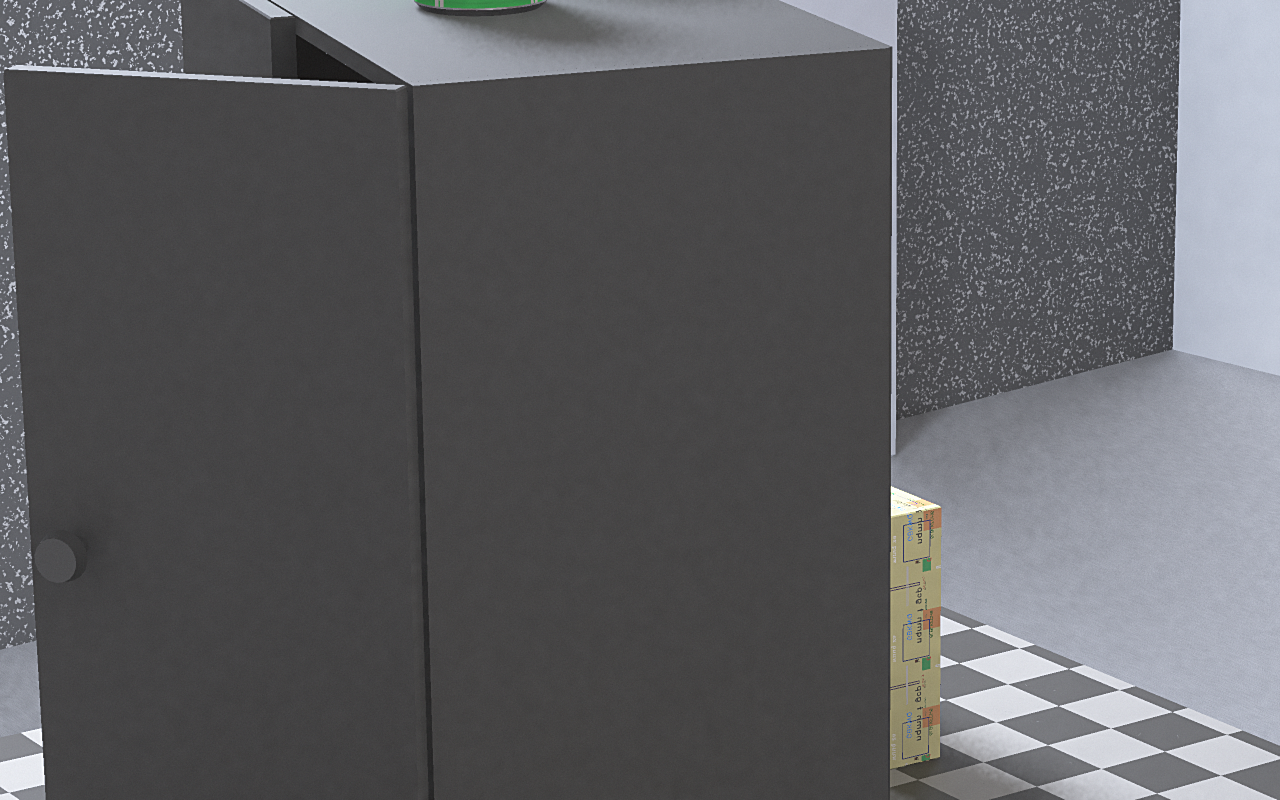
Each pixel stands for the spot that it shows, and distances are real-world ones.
Determine the distance from the spot at pixel (919,694) to the spot at pixel (777,637).
Answer:
0.36 m
From the spot at pixel (1254,512), how far is the spot at pixel (576,303)?
Answer:
It comes to 3.20 m.
What depth does the camera see the spot at pixel (268,794) at?
Answer:
Its depth is about 2.03 m.
What's the range from the camera to the spot at pixel (777,637)?
Answer:
I'd estimate 2.06 m.
